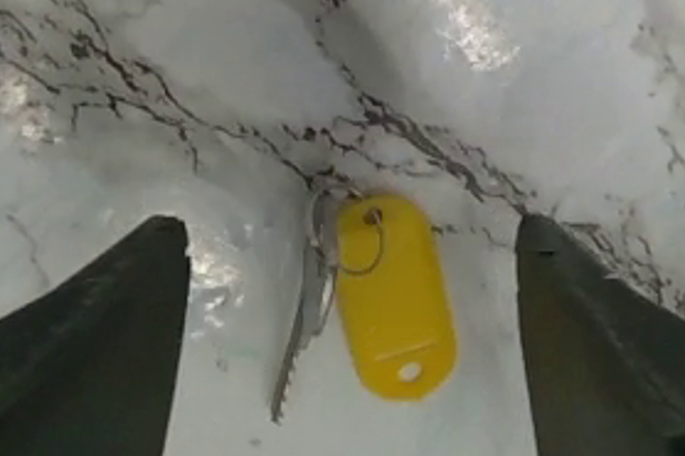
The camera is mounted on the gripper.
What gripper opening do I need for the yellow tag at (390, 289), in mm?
roughly 22 millimeters
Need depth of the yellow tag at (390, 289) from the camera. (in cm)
roughly 19.3 centimeters
